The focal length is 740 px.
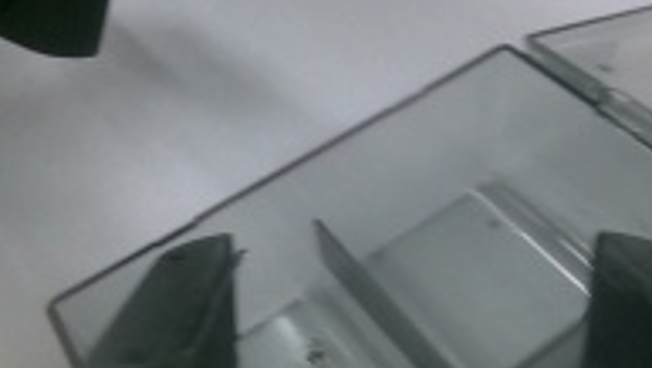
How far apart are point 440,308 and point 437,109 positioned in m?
0.050

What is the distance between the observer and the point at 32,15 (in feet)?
0.498

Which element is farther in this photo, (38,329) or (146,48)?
(146,48)

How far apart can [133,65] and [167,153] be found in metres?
0.054

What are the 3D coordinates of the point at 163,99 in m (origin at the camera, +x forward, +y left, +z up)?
(0.263, 0.057, 0.029)

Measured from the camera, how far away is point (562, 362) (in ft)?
0.511

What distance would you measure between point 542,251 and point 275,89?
111mm

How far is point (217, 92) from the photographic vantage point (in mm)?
259

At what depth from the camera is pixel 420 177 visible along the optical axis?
0.192 metres

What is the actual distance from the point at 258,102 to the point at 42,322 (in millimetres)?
99

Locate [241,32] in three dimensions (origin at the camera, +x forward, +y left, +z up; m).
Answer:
(0.282, 0.031, 0.057)

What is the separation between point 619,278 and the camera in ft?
0.271

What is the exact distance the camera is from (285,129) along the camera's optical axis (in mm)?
240

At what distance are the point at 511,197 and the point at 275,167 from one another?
7.3 cm

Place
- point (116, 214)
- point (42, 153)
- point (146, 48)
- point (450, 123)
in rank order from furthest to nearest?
point (146, 48) → point (42, 153) → point (116, 214) → point (450, 123)

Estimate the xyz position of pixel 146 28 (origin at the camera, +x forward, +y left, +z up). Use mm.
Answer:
(296, 70, 60)

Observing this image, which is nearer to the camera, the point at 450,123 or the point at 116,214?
the point at 450,123

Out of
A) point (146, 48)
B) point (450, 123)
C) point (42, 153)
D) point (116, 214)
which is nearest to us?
point (450, 123)

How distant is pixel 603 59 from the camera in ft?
0.773

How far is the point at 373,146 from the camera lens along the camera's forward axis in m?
0.174

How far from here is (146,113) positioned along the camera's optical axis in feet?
0.851
